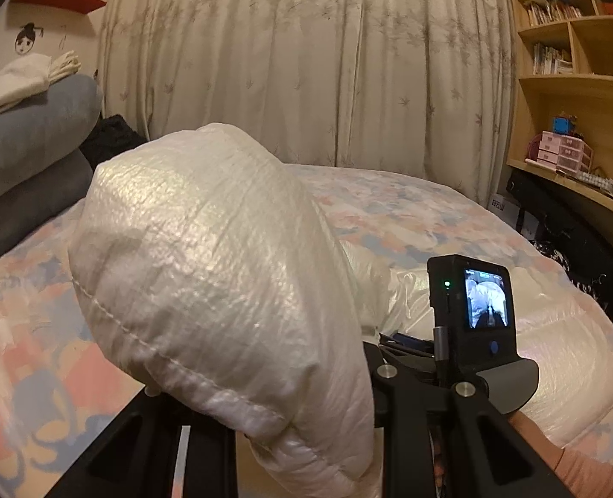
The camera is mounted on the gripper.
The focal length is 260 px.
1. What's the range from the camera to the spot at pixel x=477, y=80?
around 1142 millimetres
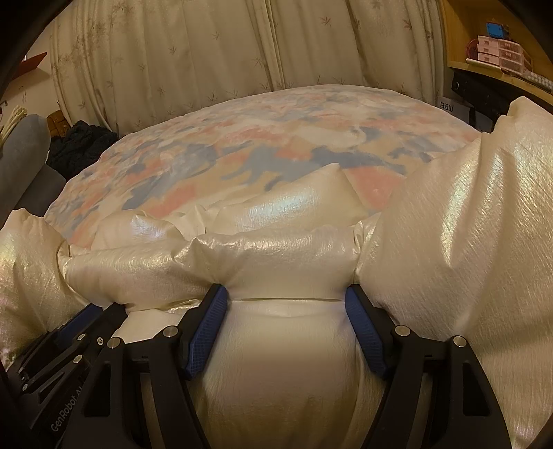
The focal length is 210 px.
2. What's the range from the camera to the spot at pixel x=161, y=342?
around 65 millimetres
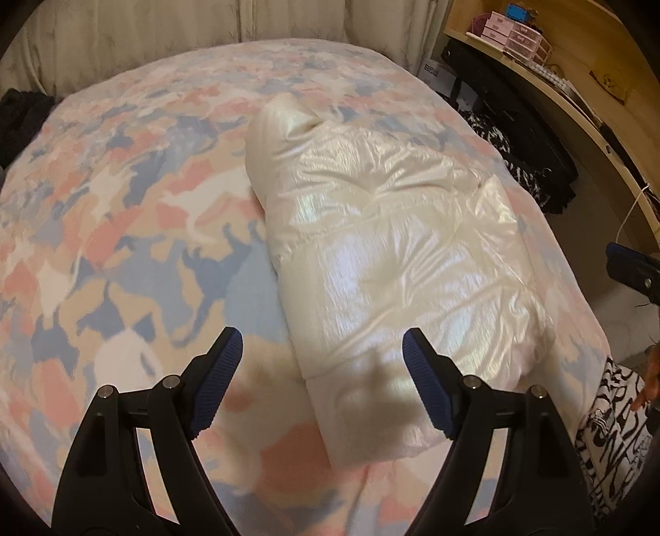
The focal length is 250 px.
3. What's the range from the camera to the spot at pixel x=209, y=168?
around 399 millimetres
